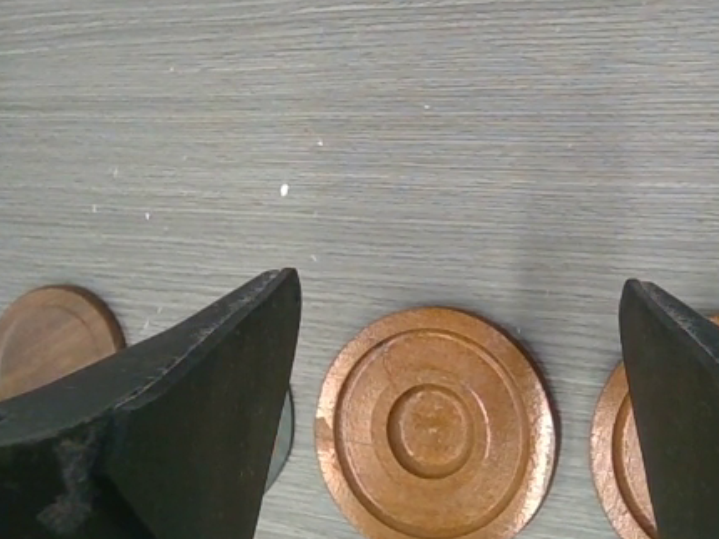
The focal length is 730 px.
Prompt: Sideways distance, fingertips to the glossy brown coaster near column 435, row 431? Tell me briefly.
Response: It comes to 1.1 cm left.

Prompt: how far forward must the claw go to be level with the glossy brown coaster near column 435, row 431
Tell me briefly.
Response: The glossy brown coaster near column 435, row 431: 4.6 cm.

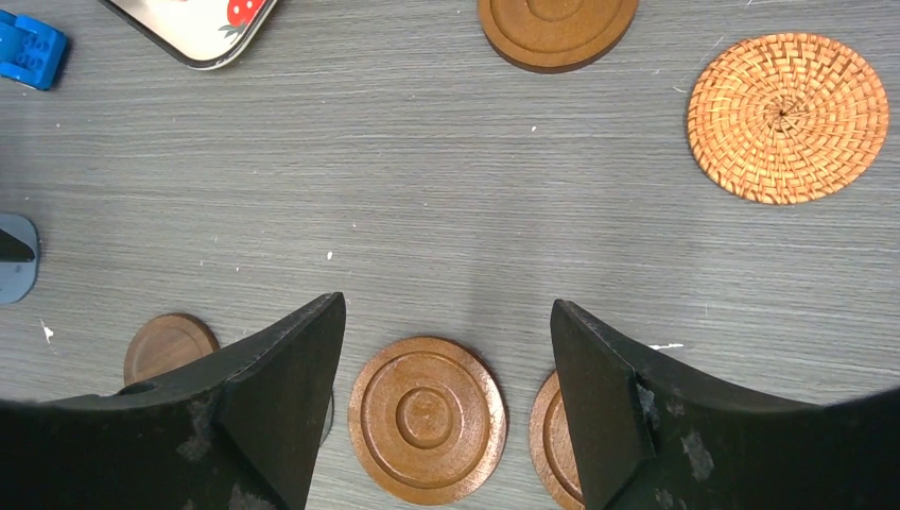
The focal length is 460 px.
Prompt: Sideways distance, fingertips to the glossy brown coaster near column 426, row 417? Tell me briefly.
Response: It comes to 1.5 cm left.

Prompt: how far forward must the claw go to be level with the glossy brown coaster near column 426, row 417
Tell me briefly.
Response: The glossy brown coaster near column 426, row 417: 3.1 cm.

